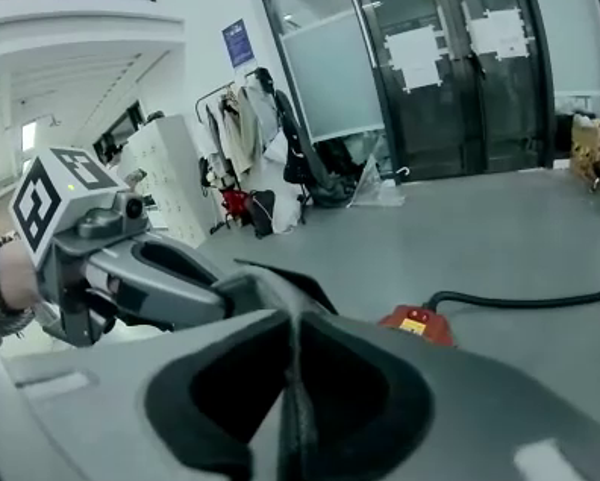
How far is it from the surface at (362, 198) over to the surface at (220, 216)? In feet, please. Round it. Leave out the unit. 6
How far does the surface at (335, 179) lie from the point of view of this shot? In feet, please. Round it. Leave out the unit. 8
depth of the surface at (397, 185)
In feet, please. Round it. Leave out the unit. 7
